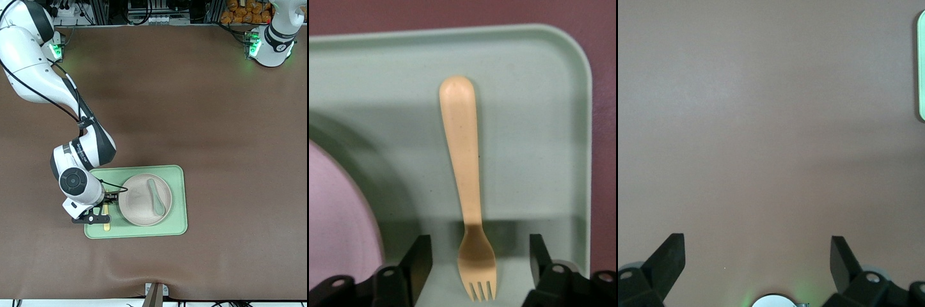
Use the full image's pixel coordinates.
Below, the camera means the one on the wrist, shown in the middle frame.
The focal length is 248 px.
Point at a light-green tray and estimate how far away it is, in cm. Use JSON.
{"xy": [546, 128], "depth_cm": 16.0}
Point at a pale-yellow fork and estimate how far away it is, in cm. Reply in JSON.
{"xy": [465, 173], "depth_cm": 15.7}
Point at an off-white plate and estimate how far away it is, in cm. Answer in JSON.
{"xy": [322, 217], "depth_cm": 16.8}
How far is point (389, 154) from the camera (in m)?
0.16
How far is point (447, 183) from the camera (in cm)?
16.6
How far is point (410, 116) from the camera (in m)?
0.16
